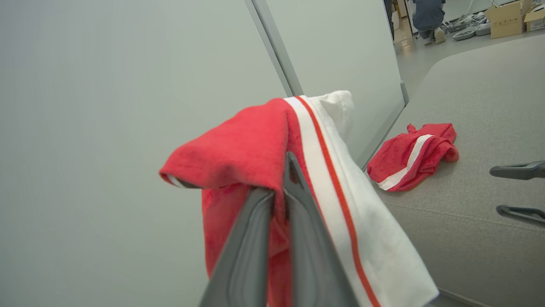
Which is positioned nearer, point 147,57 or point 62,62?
point 62,62

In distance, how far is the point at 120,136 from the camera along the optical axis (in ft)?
1.319

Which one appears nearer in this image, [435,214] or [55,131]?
[55,131]

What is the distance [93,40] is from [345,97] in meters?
0.467

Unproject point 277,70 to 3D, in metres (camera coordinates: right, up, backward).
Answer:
(0.016, 0.247, -0.679)

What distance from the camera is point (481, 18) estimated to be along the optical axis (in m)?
2.358

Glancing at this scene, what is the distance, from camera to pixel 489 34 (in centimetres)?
210.4

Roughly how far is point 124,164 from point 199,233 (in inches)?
9.36

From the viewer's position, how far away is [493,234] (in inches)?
13.25

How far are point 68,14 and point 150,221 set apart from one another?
0.418 meters

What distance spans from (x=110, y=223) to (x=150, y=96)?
26.9 cm

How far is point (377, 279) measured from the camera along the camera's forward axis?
11.1 cm

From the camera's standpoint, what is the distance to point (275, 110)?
0.128m

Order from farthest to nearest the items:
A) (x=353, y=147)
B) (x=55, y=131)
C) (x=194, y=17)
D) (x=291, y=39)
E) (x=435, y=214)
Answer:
(x=353, y=147) → (x=291, y=39) → (x=194, y=17) → (x=435, y=214) → (x=55, y=131)

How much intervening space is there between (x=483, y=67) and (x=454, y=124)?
41.5cm

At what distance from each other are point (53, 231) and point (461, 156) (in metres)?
0.825

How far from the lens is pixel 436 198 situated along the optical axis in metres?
0.419

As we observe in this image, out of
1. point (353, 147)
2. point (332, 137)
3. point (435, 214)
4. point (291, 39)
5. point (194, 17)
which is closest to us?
point (332, 137)

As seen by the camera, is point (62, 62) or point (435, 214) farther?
point (435, 214)

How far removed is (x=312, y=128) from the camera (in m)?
0.129

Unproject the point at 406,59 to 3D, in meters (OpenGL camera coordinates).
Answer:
(1.773, 1.157, -2.693)

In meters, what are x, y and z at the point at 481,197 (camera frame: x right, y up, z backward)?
(0.392, -0.095, -0.370)

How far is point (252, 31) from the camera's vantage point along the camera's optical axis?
61.1cm
